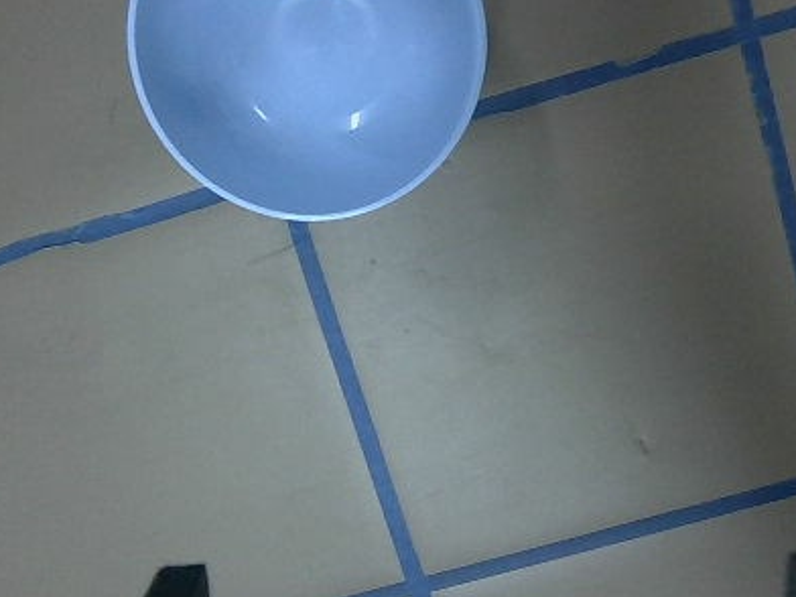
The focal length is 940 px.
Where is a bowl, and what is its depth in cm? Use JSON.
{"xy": [305, 11], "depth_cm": 45.1}
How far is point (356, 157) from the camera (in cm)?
44.6
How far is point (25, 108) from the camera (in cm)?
47.0
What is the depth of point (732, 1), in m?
0.456
